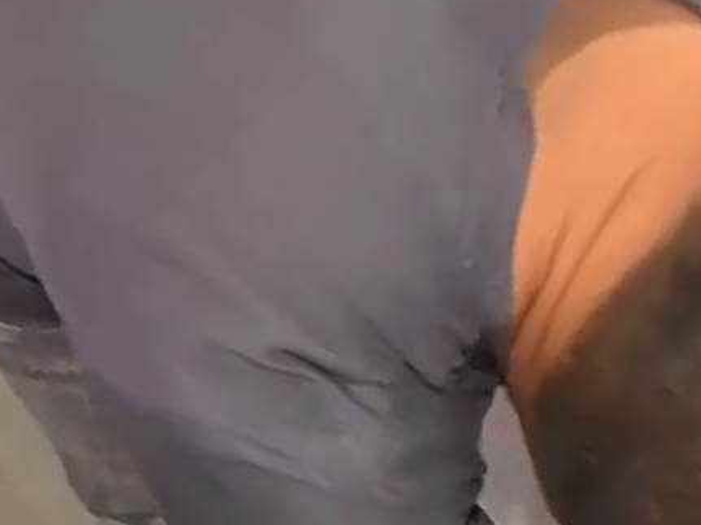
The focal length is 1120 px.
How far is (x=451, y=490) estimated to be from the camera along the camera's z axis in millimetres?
390

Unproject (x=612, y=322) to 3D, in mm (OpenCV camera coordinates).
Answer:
(77, 18, 334)

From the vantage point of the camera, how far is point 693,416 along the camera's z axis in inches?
12.17

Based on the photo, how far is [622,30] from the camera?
0.36 metres

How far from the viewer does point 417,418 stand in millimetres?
370

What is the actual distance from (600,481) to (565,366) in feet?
0.12

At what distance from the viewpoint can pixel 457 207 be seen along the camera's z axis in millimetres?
337

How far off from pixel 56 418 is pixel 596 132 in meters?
0.56

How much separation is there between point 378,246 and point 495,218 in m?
0.04

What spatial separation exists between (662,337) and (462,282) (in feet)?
0.20

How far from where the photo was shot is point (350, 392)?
353mm

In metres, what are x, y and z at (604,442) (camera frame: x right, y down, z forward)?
(0.074, 0.052, 0.328)

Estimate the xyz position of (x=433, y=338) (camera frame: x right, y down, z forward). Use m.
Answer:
(0.026, 0.024, 0.356)

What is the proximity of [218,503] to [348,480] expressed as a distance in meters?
0.04

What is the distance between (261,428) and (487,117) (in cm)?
11.7

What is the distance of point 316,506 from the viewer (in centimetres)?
34.8

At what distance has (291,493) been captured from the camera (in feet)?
1.13

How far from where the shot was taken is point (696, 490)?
0.30m
